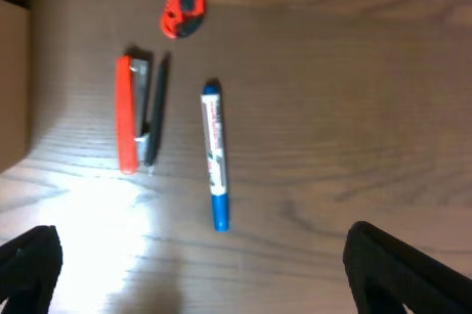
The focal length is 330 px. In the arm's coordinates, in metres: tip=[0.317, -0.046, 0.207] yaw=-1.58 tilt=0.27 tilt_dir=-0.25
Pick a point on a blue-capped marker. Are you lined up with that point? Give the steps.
Blue-capped marker: at (211, 113)
Going straight down, the gripper lands at: (186, 127)
Offset right in the image ≈ 0.022 m
Offset up in the image ≈ 0.015 m
Image right, in the arm's axes = (cos(yaw), sin(yaw)) = (cos(-1.58), sin(-1.58)) = (-0.009, -1.000)
Image up, in the arm's axes = (-sin(yaw), cos(yaw)) = (1.000, -0.009)
Move = offset right * image right + offset up * image up = 0.022 * (-0.009, -1.000) + 0.015 * (1.000, -0.009) = (0.015, -0.022) m
Goal = tip + move = (0.317, -0.046) + (0.015, -0.022) = (0.332, -0.068) m
Length of the move = sqrt(0.015^2 + (-0.022)^2) = 0.027 m
Lined up (within 0.02 m)? 0.027 >= 0.02, so no
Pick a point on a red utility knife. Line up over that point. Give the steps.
Red utility knife: at (181, 17)
Going straight down, the gripper lands at: (186, 127)
Offset right in the image ≈ -0.004 m
Offset up in the image ≈ 0.097 m
Image right, in the arm's axes = (cos(yaw), sin(yaw)) = (cos(-1.58), sin(-1.58)) = (-0.009, -1.000)
Image up, in the arm's axes = (-sin(yaw), cos(yaw)) = (1.000, -0.009)
Move = offset right * image right + offset up * image up = -0.004 * (-0.009, -1.000) + 0.097 * (1.000, -0.009) = (0.097, 0.003) m
Goal = tip + move = (0.317, -0.046) + (0.097, 0.003) = (0.414, -0.043) m
Length of the move = sqrt(0.097^2 + 0.003^2) = 0.097 m
Lined up to begin with (within 0.02 m)? 0.097 >= 0.02, so no
